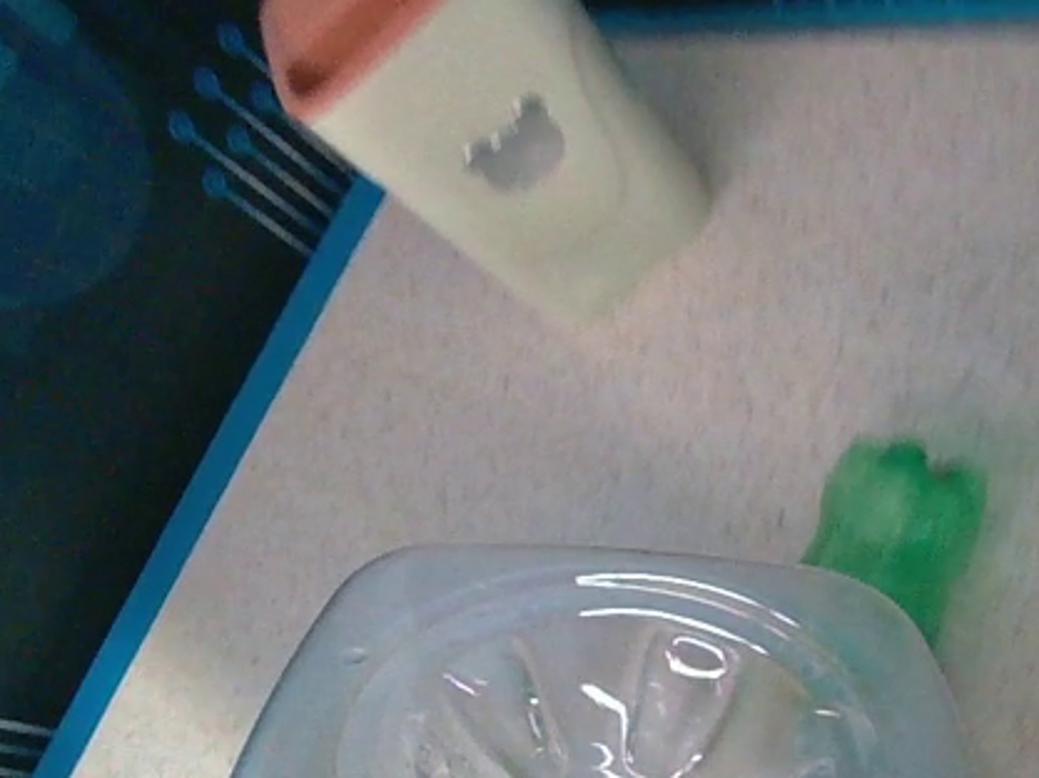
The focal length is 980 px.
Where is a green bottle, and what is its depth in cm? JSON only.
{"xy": [898, 517], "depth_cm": 36.3}
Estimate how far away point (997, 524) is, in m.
0.394
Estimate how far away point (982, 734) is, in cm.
36.9
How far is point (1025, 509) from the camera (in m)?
0.390
